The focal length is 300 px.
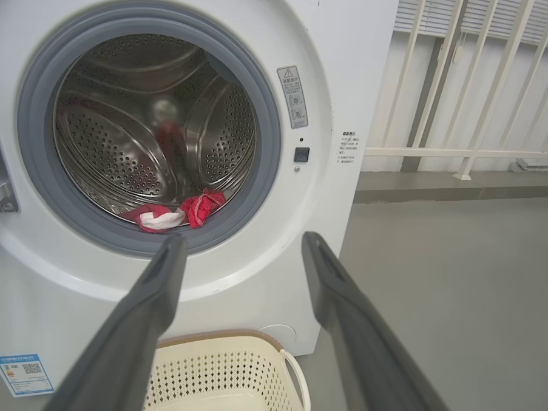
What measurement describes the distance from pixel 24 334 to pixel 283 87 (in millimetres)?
555

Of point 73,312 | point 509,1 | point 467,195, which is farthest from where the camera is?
point 467,195

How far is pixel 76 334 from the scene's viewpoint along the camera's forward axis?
0.449 m

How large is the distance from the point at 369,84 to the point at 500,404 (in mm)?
718

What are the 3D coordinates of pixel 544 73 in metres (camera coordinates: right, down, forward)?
(1.442, -0.708, 1.658)

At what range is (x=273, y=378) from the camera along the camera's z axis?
0.534 metres

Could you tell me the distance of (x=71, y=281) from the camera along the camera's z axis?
0.416 metres

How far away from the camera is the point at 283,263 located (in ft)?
1.684

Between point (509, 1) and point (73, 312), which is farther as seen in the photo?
point (509, 1)

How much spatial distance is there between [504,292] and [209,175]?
39.78 inches

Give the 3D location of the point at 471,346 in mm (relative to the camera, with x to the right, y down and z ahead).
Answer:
(503, 359, 771)

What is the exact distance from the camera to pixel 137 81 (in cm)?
65.5

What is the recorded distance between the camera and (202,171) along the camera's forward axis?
77.8cm

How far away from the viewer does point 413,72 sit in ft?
5.336

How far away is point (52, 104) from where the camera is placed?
33.8cm

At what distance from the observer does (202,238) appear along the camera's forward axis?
18.34 inches

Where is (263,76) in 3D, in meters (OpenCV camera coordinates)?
(-0.014, -0.171, 0.396)

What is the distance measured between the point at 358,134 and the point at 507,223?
143.7 centimetres

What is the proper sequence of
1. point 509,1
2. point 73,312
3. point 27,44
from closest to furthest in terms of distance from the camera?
point 27,44 → point 73,312 → point 509,1

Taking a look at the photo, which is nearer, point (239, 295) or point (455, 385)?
point (239, 295)

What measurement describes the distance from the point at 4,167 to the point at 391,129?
159.6cm

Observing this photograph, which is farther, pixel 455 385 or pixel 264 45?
pixel 455 385

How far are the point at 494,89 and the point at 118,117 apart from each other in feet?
5.886
